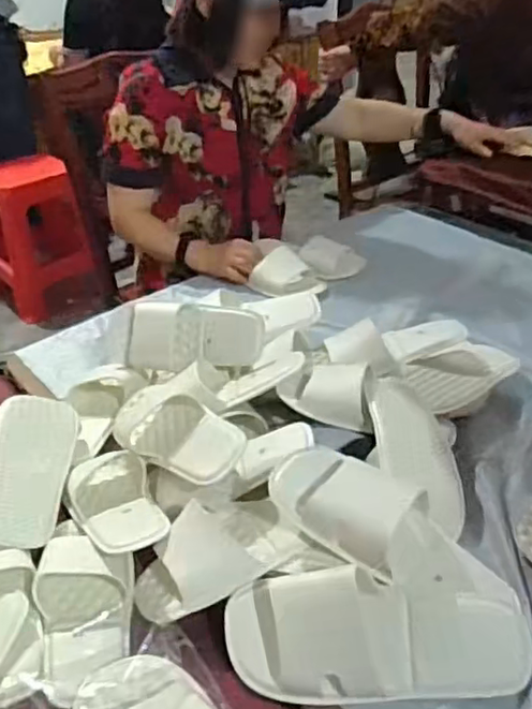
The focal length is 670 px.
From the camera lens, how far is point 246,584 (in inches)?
25.48

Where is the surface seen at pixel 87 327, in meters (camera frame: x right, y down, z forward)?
(-0.296, -0.044, 1.108)

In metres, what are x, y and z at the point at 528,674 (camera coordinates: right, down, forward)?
(0.231, 0.283, 0.590)

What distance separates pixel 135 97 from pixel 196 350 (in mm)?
535

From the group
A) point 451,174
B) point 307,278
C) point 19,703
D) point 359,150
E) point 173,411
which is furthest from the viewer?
point 359,150

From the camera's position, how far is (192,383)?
2.790 ft

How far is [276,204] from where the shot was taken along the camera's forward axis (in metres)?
1.415

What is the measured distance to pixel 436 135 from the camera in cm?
137.2

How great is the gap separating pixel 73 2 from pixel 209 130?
1275mm

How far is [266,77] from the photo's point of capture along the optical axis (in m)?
1.335

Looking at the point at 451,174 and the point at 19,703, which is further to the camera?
the point at 451,174

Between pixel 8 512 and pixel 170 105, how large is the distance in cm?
77.9

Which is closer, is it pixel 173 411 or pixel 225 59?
pixel 173 411

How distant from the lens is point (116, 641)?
24.46 inches

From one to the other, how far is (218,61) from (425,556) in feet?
3.051

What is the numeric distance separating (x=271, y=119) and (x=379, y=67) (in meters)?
0.632

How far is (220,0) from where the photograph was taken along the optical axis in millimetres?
1170

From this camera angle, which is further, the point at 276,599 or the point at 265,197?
the point at 265,197

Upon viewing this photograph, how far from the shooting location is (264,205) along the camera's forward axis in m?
1.390

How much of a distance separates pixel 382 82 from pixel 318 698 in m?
1.601

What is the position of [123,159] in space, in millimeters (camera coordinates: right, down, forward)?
(-254, -344, 1216)

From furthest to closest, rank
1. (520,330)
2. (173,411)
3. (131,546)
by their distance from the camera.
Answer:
1. (520,330)
2. (173,411)
3. (131,546)

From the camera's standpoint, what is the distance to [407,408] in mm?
788
